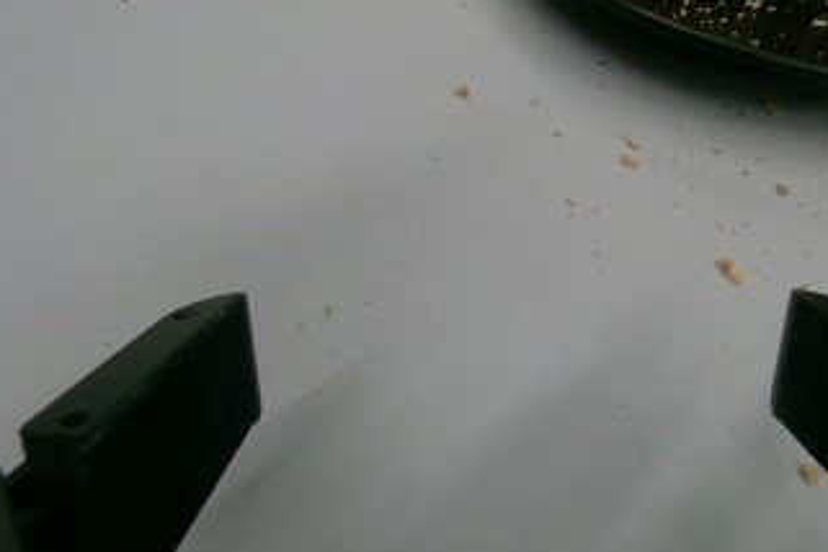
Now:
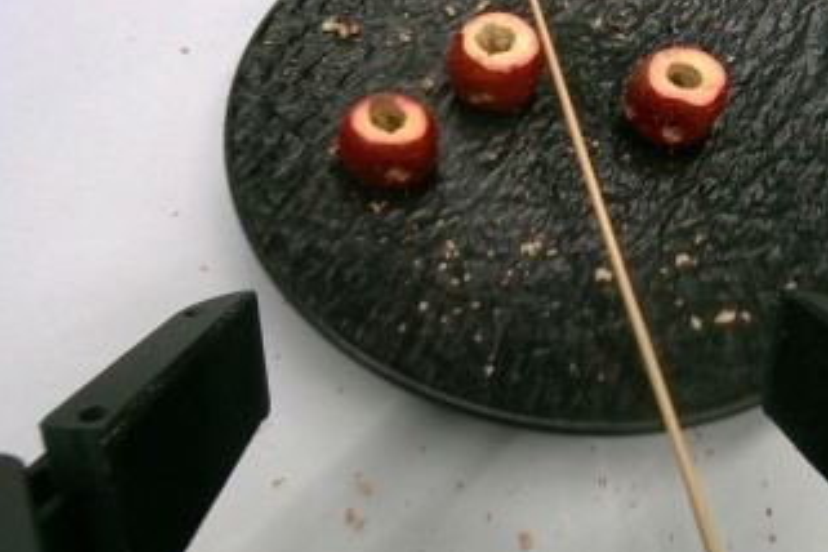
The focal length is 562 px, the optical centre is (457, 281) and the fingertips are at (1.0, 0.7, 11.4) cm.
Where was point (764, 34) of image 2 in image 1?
out of view
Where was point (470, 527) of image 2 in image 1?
[731, 177]
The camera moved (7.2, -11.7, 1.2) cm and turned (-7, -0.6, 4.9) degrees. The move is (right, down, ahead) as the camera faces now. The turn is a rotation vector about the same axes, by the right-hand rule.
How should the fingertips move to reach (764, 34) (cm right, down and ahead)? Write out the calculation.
Same point in image 1: out of view, so can't triangulate
Depth by eye ≈ 19.5 cm
Right of the camera ≈ 10.8 cm
Down from the camera ≈ -8.7 cm
Offset = (right, down, depth) - fingertips = (10.8, -8.7, 19.5) - (1.0, 0.7, 11.4) = (9.8, -9.4, 8.1) cm
Between the fingers? no
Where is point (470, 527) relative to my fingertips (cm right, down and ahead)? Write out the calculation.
Same point in image 1: (731, 177)
Lens distortion: small
Corrected for the turn = (731, 177) rotated by (7, 0.6, -4.9) degrees = (734, 79)
Shift in y = 79 - 527 = -448 px
Pixels from centre = 79 - 281 = -202 px
Depth = (focal length × move down - pixels from centre × move ahead) / shift = (562 × (-11.7) - (-202) × 1.2) / (-448) = (-6575.4 - (-242.4)) / (-448) = -6333 / (-448) = 14.1 cm
Right of the camera = (x - centre x) × depth / focal length = (470 - 457) × 14.1 / 562 = 0.3 cm
Down from the camera = (y - centre y) × depth / focal length = (527 - 281) × 14.1 / 562 = 6.2 cm
Offset = (right, down, depth) - fingertips = (0.3, 6.2, 14.1) - (1.0, 0.7, 11.4) = (-0.7, 5.5, 2.7) cm
Between the fingers? no
